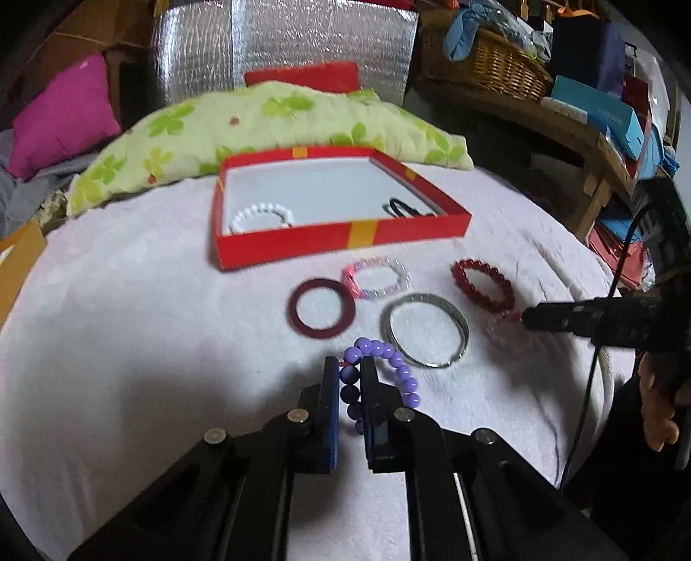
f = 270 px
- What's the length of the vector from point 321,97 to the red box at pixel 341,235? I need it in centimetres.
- 41.5 cm
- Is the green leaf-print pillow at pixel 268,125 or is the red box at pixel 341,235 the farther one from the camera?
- The green leaf-print pillow
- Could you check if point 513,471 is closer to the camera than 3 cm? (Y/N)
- N
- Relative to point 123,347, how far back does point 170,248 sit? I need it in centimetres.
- 8.2 cm
